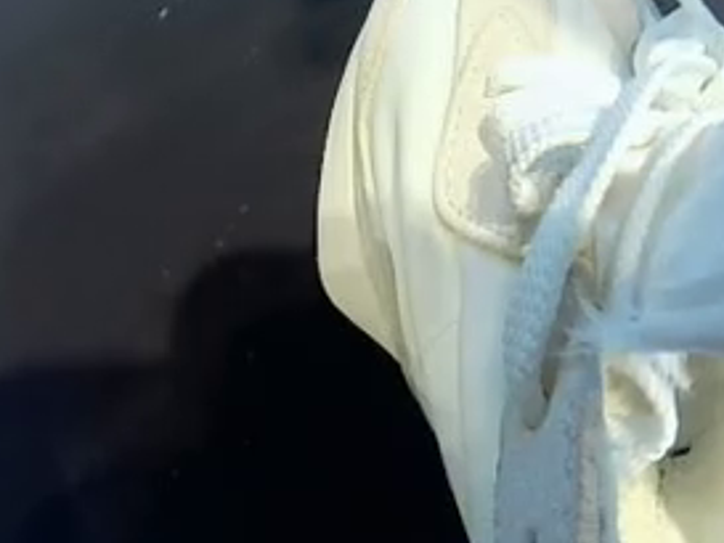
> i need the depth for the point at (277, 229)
7.9in
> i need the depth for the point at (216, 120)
8.2in
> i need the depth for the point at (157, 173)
7.9in
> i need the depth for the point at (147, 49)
8.4in
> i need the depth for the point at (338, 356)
7.5in
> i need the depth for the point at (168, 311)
7.5in
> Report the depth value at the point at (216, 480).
7.1in
